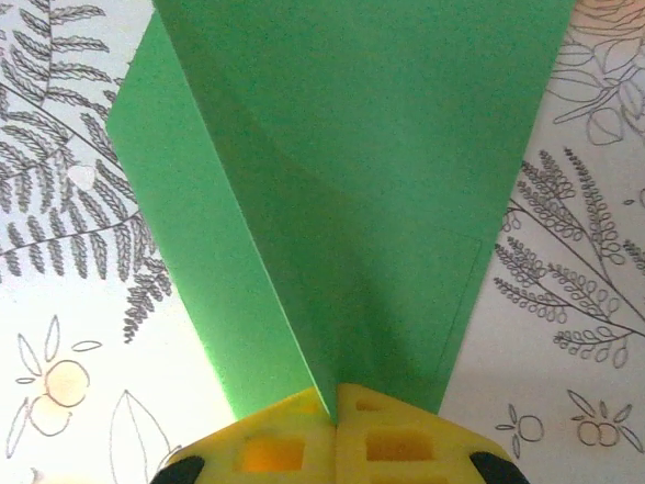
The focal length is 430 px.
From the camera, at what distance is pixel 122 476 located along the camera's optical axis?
0.315 ft

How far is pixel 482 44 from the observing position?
101mm

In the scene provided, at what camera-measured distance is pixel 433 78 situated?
0.328ft

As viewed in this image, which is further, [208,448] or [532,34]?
[532,34]

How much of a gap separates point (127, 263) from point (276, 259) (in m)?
0.036

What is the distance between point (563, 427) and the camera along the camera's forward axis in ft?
0.305

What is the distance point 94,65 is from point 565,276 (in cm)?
12.4

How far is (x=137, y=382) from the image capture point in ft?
0.322

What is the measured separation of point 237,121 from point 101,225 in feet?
0.134

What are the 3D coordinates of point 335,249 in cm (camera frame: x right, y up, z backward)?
(0.3, -0.2, -9.7)

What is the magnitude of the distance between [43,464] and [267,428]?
6.3 centimetres

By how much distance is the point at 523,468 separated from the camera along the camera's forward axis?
93 mm

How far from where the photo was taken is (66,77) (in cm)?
10.7

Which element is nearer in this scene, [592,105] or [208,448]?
[208,448]

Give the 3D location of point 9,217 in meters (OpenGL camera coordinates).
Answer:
(-0.076, 0.006, -0.104)

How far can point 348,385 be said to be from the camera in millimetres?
88

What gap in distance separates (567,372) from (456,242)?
38 mm

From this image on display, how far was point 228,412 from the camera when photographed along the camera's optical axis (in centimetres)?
9.7

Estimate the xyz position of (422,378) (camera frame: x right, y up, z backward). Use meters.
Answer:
(0.022, -0.030, -0.095)

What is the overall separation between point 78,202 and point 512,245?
0.103m

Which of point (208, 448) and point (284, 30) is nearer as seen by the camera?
point (208, 448)
